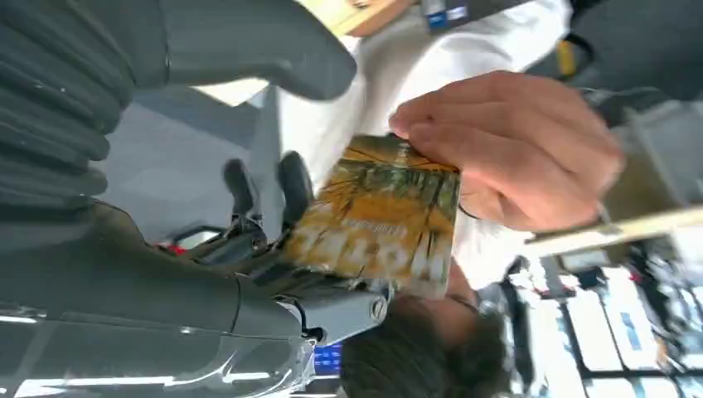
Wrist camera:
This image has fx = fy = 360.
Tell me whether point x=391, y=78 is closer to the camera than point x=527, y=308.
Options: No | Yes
Yes
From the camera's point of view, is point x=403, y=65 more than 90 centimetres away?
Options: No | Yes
No
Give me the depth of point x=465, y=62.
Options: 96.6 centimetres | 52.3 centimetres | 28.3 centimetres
52.3 centimetres
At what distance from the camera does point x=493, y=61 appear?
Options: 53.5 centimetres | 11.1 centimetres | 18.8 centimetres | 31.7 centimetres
53.5 centimetres
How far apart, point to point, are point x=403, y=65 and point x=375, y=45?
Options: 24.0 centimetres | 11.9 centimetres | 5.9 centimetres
5.9 centimetres
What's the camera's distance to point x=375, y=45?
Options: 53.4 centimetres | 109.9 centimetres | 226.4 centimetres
53.4 centimetres
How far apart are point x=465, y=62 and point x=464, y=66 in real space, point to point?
0.6 centimetres
